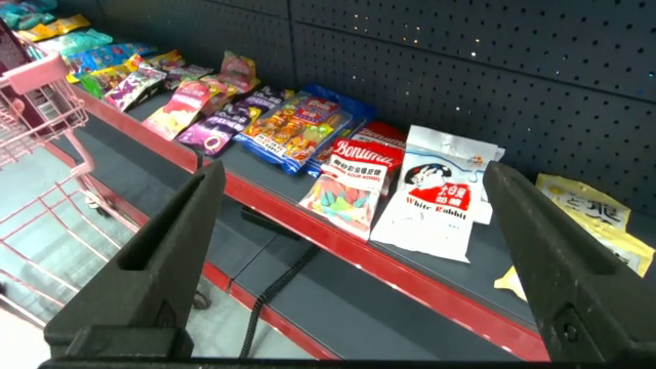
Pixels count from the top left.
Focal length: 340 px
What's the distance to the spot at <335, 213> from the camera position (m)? 0.533 metres
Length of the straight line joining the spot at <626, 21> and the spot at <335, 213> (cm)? 45.2 centimetres
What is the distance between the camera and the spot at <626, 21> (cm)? 42.3 centimetres
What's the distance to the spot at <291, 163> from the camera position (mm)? 590 millimetres
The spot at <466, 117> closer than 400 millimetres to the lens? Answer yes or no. no
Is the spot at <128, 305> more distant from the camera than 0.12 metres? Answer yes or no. no
